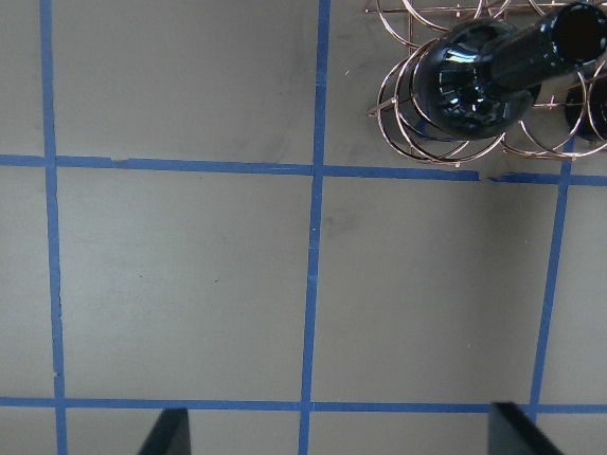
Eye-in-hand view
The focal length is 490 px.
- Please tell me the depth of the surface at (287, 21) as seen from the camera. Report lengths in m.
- Its depth is about 0.44m.
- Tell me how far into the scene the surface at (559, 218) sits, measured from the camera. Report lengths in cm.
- That's 48cm.
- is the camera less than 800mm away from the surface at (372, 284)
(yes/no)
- yes
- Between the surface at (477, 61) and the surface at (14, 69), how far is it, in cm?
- Roughly 39cm.
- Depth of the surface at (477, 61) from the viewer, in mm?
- Estimated at 272mm.
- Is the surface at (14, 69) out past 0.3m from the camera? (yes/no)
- yes
